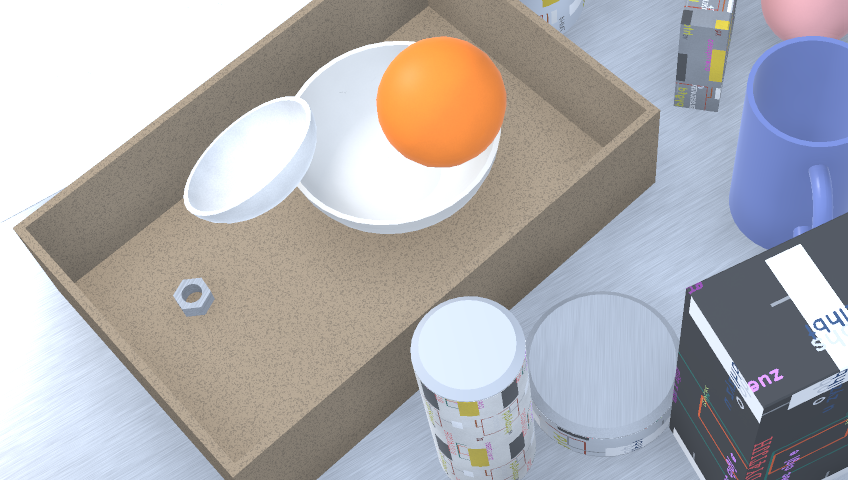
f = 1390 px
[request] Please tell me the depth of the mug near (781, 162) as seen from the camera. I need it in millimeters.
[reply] 711
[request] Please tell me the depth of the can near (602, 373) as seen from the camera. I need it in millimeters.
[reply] 725
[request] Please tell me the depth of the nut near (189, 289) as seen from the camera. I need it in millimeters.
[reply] 807
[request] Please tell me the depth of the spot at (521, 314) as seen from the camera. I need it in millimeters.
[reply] 786
